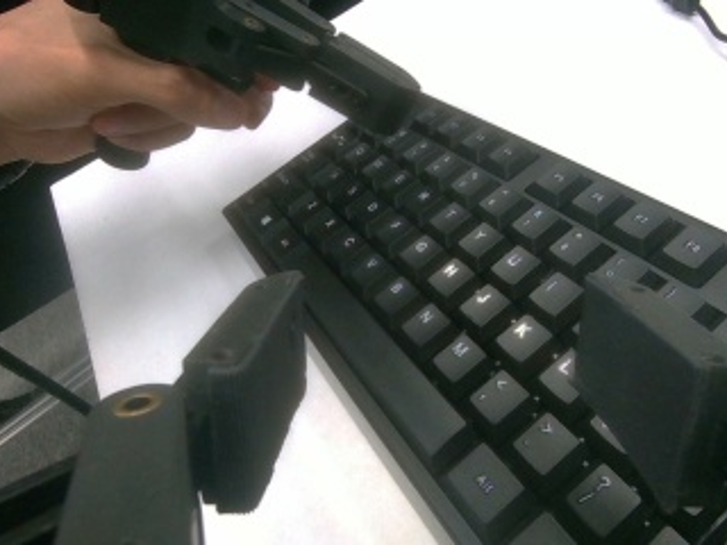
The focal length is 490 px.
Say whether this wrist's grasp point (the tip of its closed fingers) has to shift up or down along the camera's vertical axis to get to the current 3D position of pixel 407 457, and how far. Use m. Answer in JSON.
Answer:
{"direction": "down", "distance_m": 0.048}

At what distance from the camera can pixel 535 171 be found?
0.659ft

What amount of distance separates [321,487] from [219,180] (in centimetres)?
21.8

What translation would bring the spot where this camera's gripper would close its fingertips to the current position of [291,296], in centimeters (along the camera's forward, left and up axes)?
(-1.9, 3.0, 0.4)

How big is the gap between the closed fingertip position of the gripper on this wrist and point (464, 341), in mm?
53

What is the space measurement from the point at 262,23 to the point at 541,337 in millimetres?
147

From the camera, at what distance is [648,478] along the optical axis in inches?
2.92

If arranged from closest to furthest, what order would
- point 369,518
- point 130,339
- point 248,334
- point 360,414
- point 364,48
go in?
point 248,334 < point 369,518 < point 360,414 < point 364,48 < point 130,339

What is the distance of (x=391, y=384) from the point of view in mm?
163

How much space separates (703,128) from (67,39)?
0.885 ft

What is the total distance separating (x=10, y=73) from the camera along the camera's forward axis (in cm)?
20.8

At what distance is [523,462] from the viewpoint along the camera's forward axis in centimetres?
13.0

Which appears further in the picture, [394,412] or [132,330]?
[132,330]

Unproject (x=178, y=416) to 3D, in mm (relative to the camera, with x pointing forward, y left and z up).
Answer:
(65, 24, -19)

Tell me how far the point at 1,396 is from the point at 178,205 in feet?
4.383

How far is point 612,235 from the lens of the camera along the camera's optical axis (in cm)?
16.6

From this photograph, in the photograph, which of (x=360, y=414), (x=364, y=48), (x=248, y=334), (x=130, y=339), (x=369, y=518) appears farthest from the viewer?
(x=130, y=339)

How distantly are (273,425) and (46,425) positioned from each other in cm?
137.3

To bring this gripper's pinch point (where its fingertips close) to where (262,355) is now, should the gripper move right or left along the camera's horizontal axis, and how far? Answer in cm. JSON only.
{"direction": "left", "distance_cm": 3.2}

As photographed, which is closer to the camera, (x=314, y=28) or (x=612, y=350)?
(x=612, y=350)

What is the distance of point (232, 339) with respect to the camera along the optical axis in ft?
0.251

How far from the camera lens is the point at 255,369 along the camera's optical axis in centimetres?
7.3

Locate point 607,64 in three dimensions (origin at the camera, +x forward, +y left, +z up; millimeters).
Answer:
(262, -134, 114)

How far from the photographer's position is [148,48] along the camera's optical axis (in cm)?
19.3

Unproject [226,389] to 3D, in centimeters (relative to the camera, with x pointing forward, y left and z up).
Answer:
(6.8, 1.8, -1.6)

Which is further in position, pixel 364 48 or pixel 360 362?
pixel 364 48
